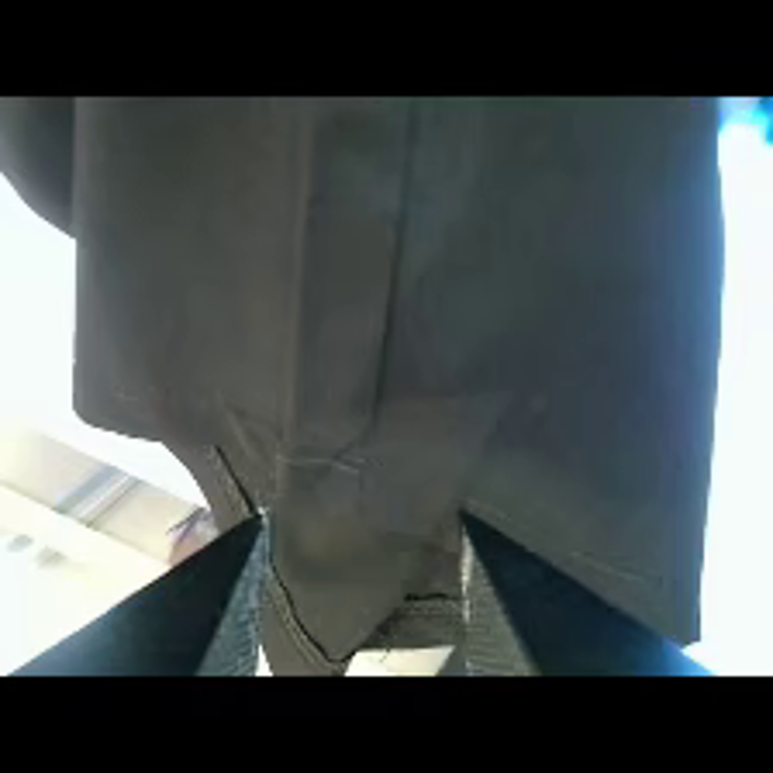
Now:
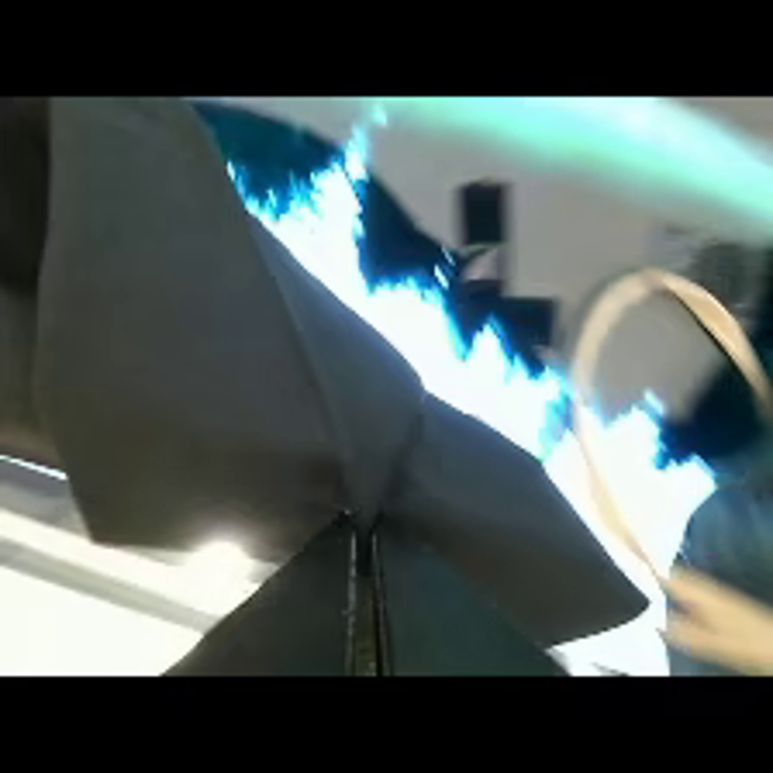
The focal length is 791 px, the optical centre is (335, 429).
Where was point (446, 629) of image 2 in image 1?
on the gripper
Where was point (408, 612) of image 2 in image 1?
on the gripper
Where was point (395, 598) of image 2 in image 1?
on the gripper
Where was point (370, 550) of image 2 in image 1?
on the gripper
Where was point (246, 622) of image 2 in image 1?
on the gripper
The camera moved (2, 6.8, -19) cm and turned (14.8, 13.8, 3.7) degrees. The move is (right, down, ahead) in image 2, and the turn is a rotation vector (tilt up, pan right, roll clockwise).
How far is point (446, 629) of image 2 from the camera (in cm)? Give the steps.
Match in image 1: it moves with the camera, so can't triangulate
Depth ≈ 11.2 cm
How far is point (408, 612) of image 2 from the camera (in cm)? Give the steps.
Match in image 1: it moves with the camera, so can't triangulate
Depth ≈ 11.9 cm
